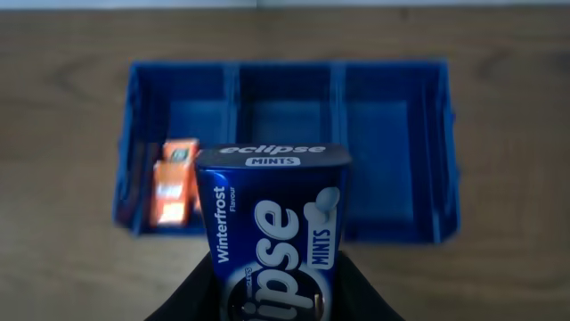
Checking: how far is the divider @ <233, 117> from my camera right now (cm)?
I'd estimate 26.0 centimetres.

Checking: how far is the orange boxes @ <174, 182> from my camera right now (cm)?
I'd estimate 29.9 centimetres.

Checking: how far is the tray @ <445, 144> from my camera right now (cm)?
I'd estimate 25.3 centimetres.

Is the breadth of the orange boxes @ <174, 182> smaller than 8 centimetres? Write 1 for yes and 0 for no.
1

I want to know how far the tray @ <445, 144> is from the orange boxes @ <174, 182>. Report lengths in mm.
I get 260 millimetres.

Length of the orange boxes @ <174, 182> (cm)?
Probably 6.4 centimetres.

